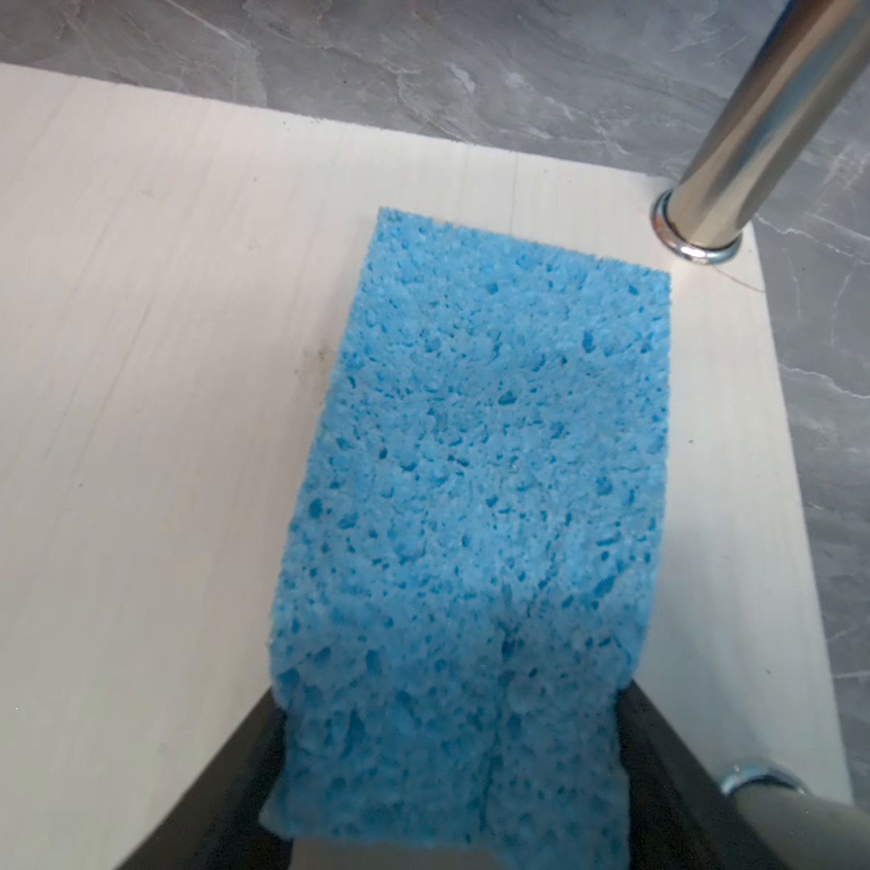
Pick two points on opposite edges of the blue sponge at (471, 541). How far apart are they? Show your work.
Real size ≈ 7.2 cm
Endpoints: (291, 523), (657, 560)
Size in pixels = √((657 - 291)² + (560 - 523)²) = 368 px
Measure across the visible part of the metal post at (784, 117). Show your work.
Real size ≈ 2.2 cm
Endpoints: (739, 84), (811, 137)
Size in pixels = √((811 - 739)² + (137 - 84)²) = 89 px
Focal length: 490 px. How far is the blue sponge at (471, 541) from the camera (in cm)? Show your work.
Depth = focal length × real size / size in pixels = 490 × 7.2 / 368 = 9.6 cm
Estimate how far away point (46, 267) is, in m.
0.13
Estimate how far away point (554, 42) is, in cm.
30.8
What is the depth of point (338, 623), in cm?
8.6
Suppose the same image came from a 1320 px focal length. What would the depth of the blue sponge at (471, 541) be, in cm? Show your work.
Depth = focal length × real size / size in pixels = 1320 × 7.2 / 368 = 25.8 cm
